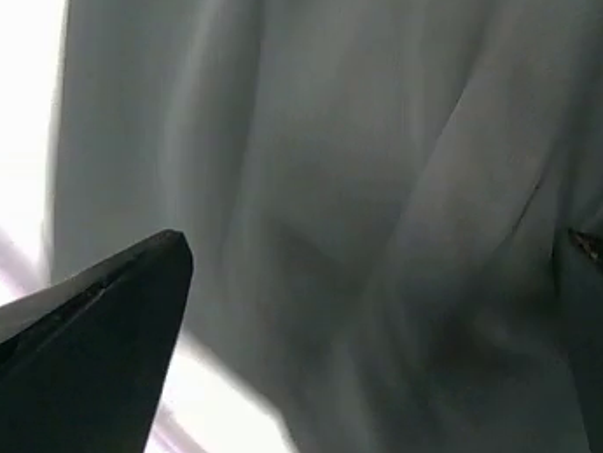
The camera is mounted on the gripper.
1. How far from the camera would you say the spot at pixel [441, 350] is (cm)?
It's about 16 cm away.
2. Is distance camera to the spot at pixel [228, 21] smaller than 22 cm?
yes
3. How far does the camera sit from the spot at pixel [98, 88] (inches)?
Estimated at 8 in.
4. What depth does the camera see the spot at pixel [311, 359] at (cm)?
20 cm, roughly.
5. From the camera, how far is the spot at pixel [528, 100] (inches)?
5 in from the camera.
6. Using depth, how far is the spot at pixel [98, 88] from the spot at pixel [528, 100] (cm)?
13 cm
